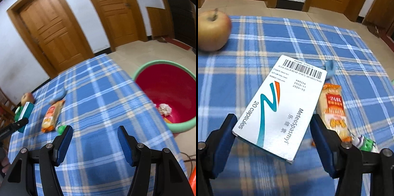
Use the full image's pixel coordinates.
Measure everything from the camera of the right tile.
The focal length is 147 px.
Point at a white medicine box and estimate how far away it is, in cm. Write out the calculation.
Location: (279, 107)
Opposite edges: (258, 88), (312, 114)
Size in the image = sqrt((312 - 258)^2 + (114 - 88)^2) = 60 px
Real size: about 4.8 cm
Distance = focal length * real size / size in the image = 147 * 4.8 / 60 = 11.8 cm
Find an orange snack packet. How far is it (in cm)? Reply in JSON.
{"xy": [333, 112], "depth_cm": 17.2}
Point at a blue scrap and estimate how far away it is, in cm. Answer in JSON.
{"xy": [330, 66], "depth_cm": 23.6}
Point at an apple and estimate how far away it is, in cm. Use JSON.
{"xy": [211, 33], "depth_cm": 19.5}
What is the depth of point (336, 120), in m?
0.164
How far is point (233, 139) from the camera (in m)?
0.098
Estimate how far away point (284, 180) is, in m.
0.130
